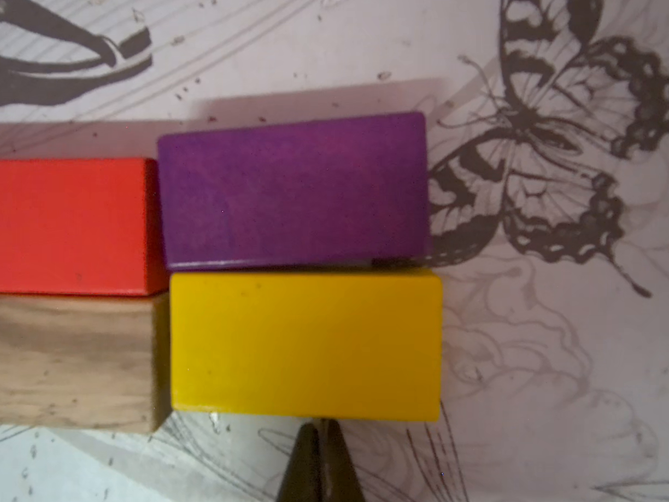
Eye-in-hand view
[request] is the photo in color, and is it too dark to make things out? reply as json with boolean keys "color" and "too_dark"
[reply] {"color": true, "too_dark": false}
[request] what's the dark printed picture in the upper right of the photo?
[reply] it's a butterfly printed on the surface.
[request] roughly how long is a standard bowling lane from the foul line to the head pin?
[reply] it's about 60 feet, or a bit over 18 meters.
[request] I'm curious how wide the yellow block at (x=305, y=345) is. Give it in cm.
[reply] ~3.0 centimeters
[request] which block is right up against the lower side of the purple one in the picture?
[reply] the yellow block is right below the purple one.
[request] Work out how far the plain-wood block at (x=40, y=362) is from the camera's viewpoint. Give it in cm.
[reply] ~8.8 centimeters
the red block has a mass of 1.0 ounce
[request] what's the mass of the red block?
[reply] 1.0 ounce
